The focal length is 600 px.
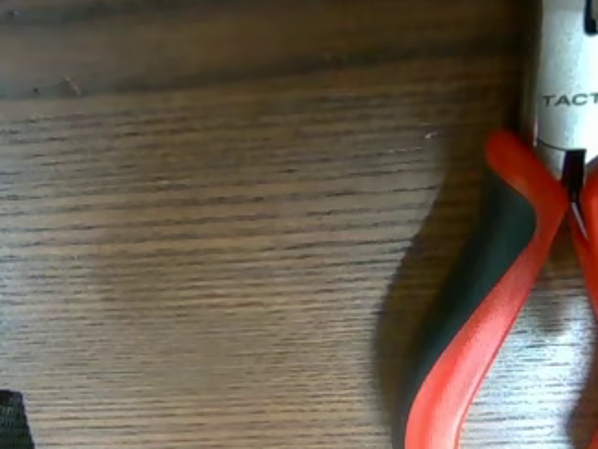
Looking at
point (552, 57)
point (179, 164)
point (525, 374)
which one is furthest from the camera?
point (525, 374)

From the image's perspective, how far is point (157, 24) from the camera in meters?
0.080

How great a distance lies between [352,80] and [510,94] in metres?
0.022

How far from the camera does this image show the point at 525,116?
0.078 metres

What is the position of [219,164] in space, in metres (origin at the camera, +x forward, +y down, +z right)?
(0.091, -0.009, -0.012)

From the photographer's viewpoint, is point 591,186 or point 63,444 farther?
point 63,444

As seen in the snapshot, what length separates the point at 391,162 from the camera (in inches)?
3.51

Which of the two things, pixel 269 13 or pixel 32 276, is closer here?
pixel 269 13

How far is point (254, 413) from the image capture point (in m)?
0.120

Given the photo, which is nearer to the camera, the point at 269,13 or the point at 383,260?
the point at 269,13

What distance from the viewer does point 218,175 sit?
9.2 cm

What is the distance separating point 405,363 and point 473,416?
2.1 centimetres

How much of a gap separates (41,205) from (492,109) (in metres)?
0.071

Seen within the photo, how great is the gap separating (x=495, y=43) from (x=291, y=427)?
0.083 meters

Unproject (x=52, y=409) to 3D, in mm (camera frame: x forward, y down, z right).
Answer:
(122, 37, -49)

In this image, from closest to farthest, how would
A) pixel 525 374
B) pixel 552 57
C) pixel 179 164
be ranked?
pixel 552 57
pixel 179 164
pixel 525 374

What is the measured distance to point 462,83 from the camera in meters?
0.082

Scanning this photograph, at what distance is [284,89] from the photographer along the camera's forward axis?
8.4 centimetres

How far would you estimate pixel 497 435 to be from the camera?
0.398ft

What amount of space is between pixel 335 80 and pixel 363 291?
0.038 m

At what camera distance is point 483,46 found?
3.12 inches

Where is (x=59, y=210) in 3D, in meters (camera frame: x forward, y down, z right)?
(0.096, -0.002, -0.038)

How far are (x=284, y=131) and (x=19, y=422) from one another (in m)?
0.062
